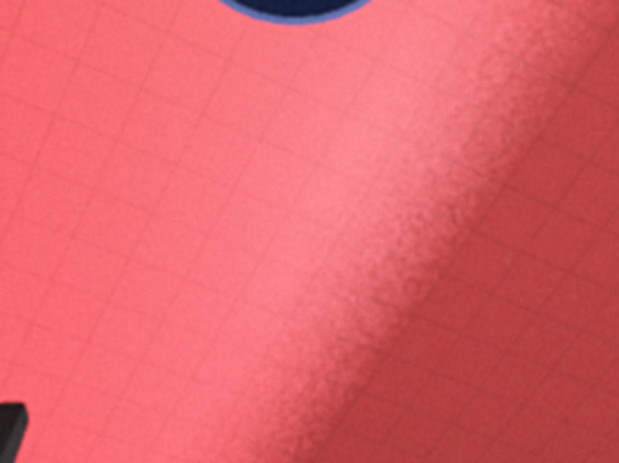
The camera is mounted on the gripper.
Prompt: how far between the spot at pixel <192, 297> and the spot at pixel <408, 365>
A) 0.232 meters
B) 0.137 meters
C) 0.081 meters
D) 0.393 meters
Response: B) 0.137 meters

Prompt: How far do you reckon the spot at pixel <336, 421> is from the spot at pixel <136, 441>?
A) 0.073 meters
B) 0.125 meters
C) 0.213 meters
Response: B) 0.125 meters

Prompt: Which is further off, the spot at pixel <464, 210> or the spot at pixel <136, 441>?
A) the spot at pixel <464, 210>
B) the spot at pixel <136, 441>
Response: B) the spot at pixel <136, 441>

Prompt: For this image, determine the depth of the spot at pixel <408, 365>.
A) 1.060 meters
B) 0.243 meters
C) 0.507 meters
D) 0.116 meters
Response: C) 0.507 meters

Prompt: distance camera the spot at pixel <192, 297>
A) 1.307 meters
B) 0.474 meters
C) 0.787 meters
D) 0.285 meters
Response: B) 0.474 meters

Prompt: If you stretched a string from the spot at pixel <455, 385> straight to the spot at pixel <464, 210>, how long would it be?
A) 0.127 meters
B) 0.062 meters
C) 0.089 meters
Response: A) 0.127 meters

